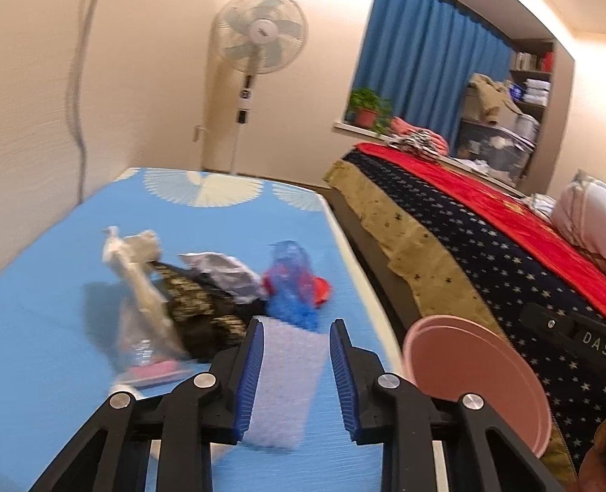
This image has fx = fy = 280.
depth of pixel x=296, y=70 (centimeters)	139.5
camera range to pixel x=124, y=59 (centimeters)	39.3
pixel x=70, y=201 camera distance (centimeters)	35.4
